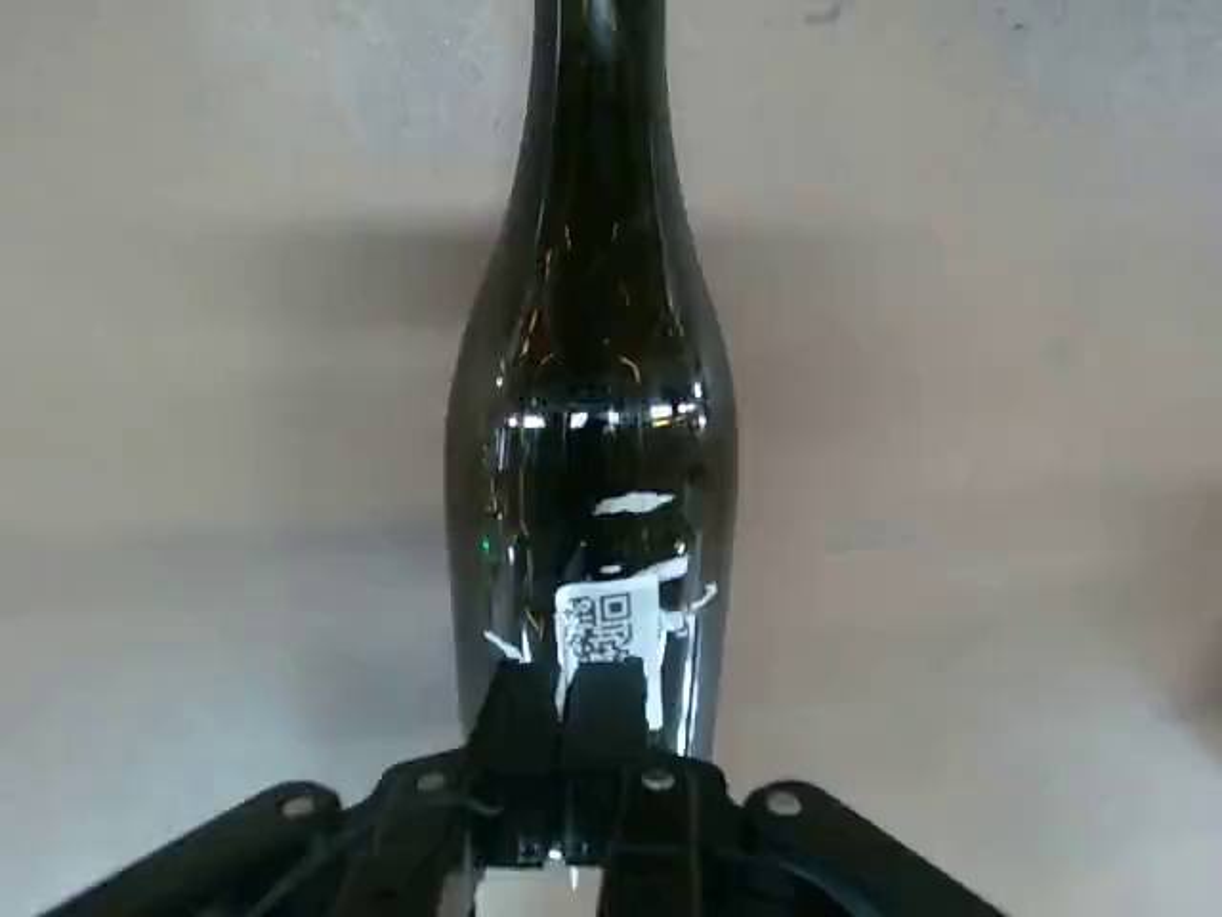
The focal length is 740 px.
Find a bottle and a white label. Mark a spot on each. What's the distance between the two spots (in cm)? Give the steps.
Bottle: at (592, 434), depth ≈ 18.6 cm
White label: at (608, 621), depth ≈ 19.0 cm
Difference across the image ≈ 4.8 cm
Depth difference = 19.0 - 18.6 = 0.4 cm
Total distance = sqrt(difference across the image^2 + depth difference^2) = sqrt(4.8^2 + 0.4^2) = 4.8 cm
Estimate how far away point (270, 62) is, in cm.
20.2
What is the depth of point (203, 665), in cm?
27.6
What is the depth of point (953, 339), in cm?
26.1
